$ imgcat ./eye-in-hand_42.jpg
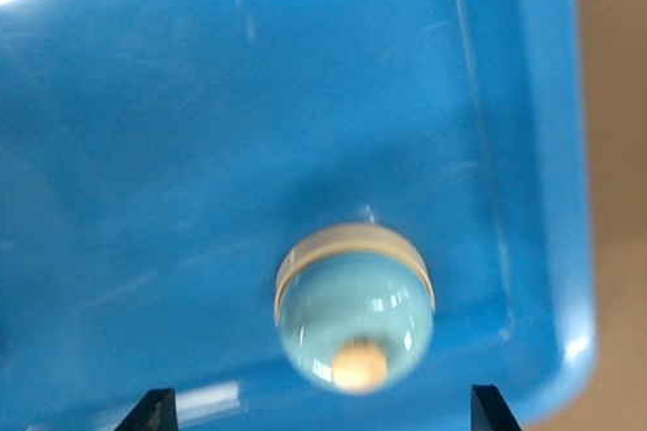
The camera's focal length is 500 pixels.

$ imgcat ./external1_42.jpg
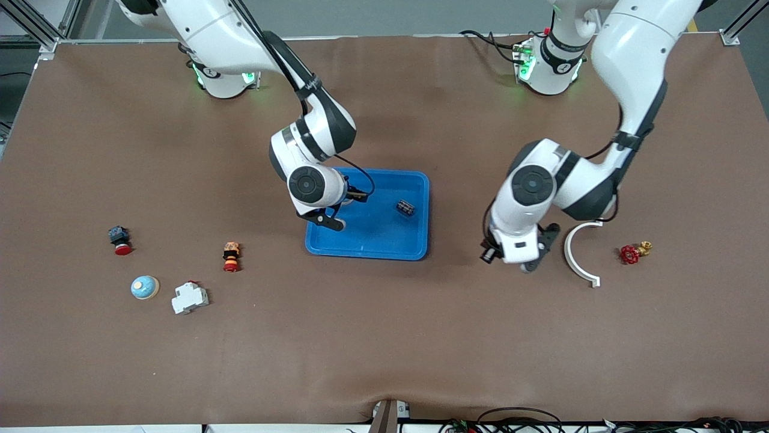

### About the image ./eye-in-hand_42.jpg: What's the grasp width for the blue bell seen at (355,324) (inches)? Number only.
2.4

